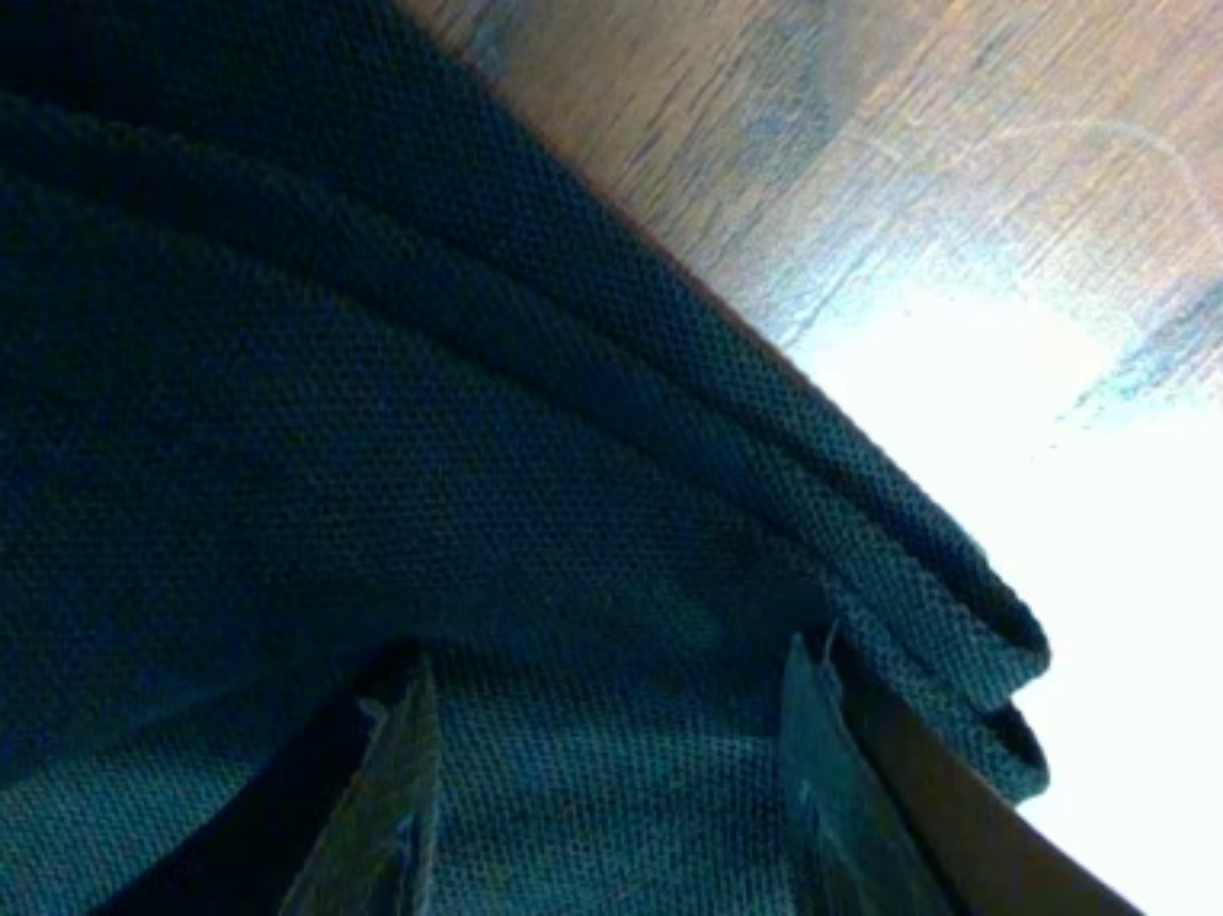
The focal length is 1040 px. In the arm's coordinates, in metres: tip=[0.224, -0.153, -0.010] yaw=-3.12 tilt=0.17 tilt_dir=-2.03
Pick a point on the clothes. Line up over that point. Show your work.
Clothes: pixel (65, 305)
Where the gripper would land: (598, 702)
Gap right in the picture ≈ -0.043 m
Gap up in the picture ≈ 0.038 m
Picture right, in the arm's axes = (cos(yaw), sin(yaw)) = (cos(-3.12), sin(-3.12)) = (-1.000, -0.022)
Picture up, in the arm's axes = (-sin(yaw), cos(yaw)) = (0.022, -1.000)
Move = gap right × picture right + gap up × picture up = -0.043 × (-1.000, -0.022) + 0.038 × (0.022, -1.000) = (0.044, -0.037) m
Goal = tip + move = (0.224, -0.153) + (0.044, -0.037) = (0.268, -0.190) m
Distance to move = √(0.044² + (-0.037)²) = 0.057 m
Lined up to begin with (within 0.02 m)? 0.057 ≥ 0.02, so no
